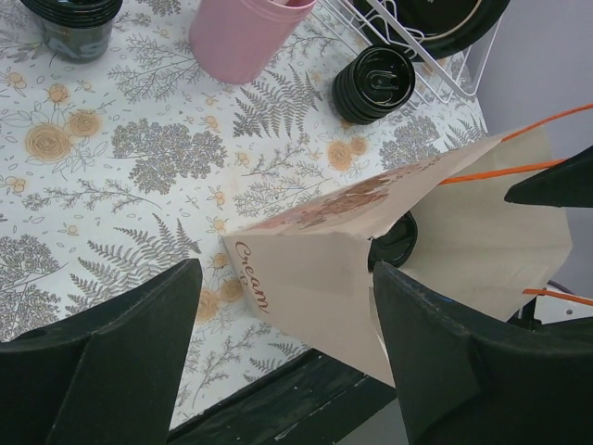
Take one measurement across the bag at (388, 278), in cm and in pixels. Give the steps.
Physical size ≈ 28.9 cm
Opposite edges: (271, 324), (563, 210)
Apparent size = √((563 − 271)² + (324 − 210)²) = 313 px
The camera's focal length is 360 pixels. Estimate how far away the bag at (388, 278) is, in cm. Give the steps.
Depth = focal length × physical size ÷ apparent size = 360 × 28.9 ÷ 313 = 33.2 cm
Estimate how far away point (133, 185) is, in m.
0.407
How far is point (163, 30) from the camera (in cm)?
44.1
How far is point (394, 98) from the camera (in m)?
0.502
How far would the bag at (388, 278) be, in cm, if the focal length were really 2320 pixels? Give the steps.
Depth = focal length × physical size ÷ apparent size = 2320 × 28.9 ÷ 313 = 214.2 cm
